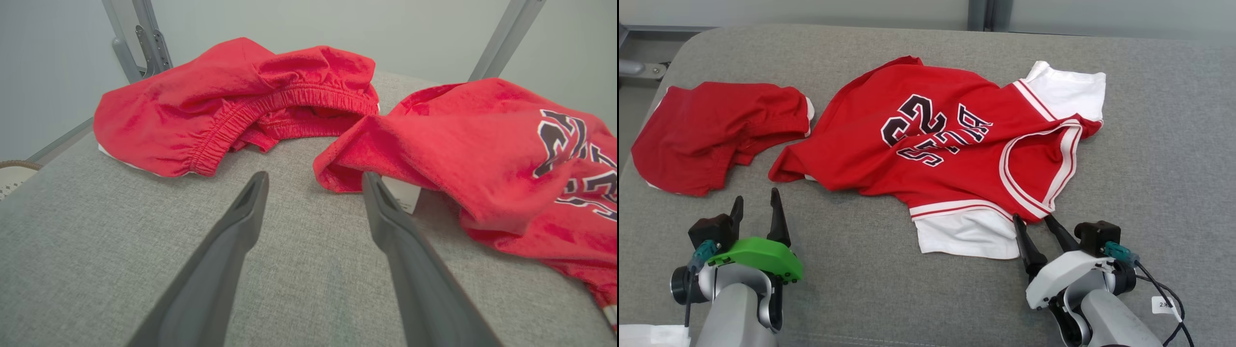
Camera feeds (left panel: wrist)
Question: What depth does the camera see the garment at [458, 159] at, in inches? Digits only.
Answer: 5.4

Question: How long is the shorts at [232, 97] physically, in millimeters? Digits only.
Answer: 247

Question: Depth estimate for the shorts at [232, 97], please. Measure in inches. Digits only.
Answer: 7.3

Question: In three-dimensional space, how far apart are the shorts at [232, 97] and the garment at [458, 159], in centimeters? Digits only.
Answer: 16.4

